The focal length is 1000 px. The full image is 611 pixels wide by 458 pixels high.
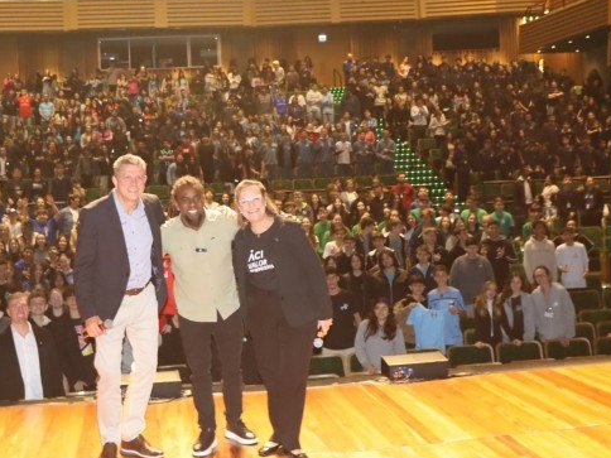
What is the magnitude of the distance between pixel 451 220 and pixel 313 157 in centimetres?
516

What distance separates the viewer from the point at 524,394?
5802mm

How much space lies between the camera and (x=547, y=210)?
14.0 m

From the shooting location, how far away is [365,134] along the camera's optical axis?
17.3 m

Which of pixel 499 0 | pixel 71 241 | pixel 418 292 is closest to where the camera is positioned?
pixel 418 292

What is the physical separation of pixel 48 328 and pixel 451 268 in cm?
471

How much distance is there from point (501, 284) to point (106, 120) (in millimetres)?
9256

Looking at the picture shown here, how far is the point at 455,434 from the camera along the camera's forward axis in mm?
5055

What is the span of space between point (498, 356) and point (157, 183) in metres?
8.84

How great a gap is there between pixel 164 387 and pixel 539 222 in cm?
597

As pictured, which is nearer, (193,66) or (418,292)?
(418,292)

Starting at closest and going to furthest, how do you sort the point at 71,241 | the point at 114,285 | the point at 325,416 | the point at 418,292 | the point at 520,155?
the point at 114,285
the point at 325,416
the point at 418,292
the point at 71,241
the point at 520,155

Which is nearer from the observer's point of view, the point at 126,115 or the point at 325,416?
the point at 325,416

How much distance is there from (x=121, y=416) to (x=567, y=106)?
15943 millimetres

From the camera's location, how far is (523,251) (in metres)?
11.4

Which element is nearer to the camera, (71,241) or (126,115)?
(71,241)

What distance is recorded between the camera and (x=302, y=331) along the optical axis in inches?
186

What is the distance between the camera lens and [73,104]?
63.4 ft

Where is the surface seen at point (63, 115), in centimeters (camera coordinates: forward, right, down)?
(1831, -451, -212)

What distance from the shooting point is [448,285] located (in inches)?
382

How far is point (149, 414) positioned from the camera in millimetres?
5710

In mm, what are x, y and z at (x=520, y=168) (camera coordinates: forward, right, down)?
(16239, 3446, -976)

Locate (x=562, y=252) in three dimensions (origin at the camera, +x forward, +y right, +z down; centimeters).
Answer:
(1118, 282, 26)
